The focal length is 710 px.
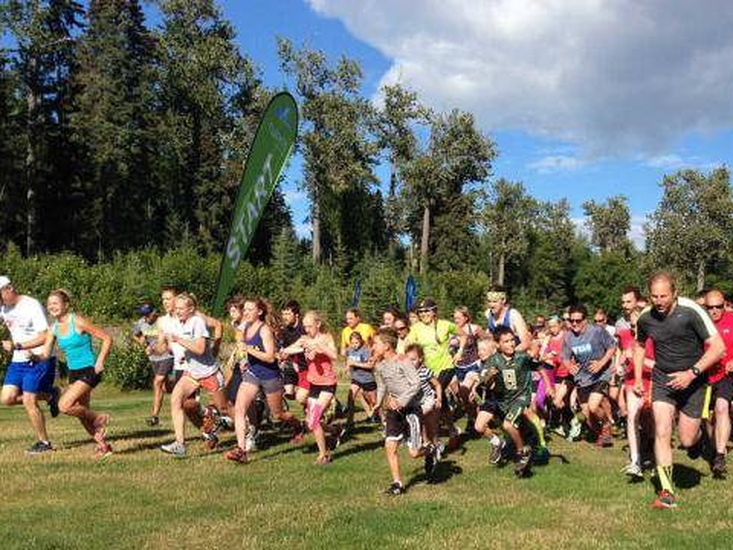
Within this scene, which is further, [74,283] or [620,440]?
[74,283]

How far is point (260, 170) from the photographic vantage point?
9.14 metres

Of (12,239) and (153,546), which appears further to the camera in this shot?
(12,239)

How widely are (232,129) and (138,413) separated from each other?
39756 millimetres

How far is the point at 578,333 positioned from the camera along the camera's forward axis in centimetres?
1011

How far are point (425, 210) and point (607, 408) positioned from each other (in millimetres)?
54671

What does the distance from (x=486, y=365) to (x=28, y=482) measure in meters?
5.07

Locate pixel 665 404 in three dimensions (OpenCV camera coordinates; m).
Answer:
(2.79, 1.20, 6.51)

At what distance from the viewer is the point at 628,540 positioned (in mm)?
5425

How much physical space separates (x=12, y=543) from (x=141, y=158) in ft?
146

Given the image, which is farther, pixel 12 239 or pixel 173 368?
pixel 12 239

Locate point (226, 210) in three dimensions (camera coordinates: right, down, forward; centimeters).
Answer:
(-991, -462, 5095)

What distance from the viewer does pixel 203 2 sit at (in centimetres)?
4678

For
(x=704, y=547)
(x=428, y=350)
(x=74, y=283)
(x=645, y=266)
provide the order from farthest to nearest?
(x=645, y=266) → (x=74, y=283) → (x=428, y=350) → (x=704, y=547)

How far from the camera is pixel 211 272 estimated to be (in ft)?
110

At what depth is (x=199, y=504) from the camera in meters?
6.58

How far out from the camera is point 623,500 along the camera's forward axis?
6.63 meters

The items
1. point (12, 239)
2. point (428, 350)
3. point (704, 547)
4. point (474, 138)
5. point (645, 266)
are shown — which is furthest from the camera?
point (645, 266)

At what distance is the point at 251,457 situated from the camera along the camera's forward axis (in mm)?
8977

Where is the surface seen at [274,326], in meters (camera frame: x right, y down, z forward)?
(-1.27, 0.71, 9.87)

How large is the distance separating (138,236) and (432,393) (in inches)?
1698

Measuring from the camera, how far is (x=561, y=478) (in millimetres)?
7572

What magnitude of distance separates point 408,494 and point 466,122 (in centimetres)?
5763
